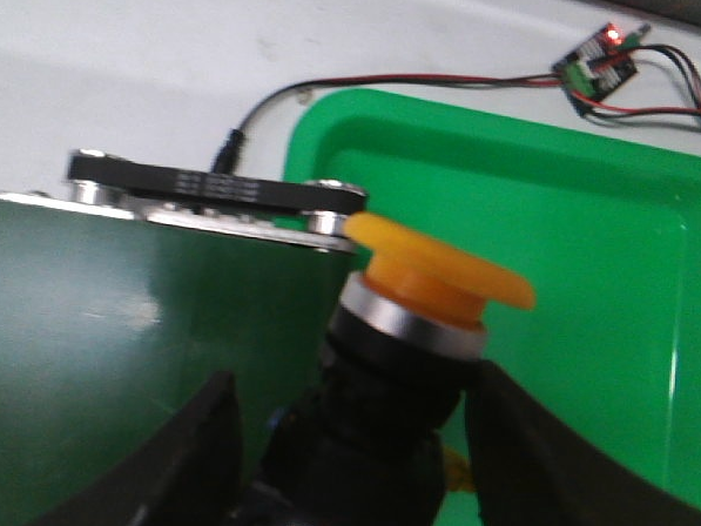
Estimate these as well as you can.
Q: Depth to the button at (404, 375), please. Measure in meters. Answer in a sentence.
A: The button at (404, 375) has a depth from the camera of 0.100 m.
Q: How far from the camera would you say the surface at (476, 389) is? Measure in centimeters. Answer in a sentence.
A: The distance from the camera to the surface at (476, 389) is 10.7 cm.
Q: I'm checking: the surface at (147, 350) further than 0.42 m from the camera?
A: no
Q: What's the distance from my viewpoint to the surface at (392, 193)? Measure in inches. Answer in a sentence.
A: From the viewpoint of this photo, the surface at (392, 193) is 11.7 in away.
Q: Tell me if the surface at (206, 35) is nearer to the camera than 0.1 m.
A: no
